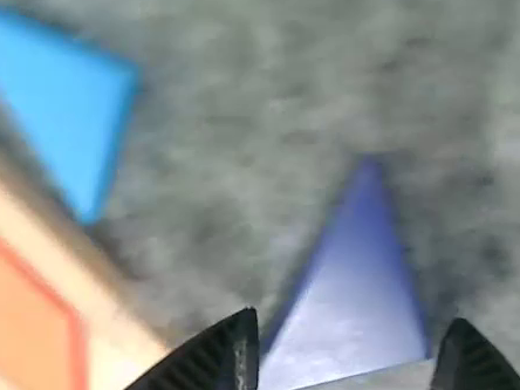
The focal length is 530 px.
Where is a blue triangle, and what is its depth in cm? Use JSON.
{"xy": [66, 89], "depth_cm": 10.0}
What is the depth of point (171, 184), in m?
0.115
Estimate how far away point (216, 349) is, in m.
0.107
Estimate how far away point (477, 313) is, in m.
0.120
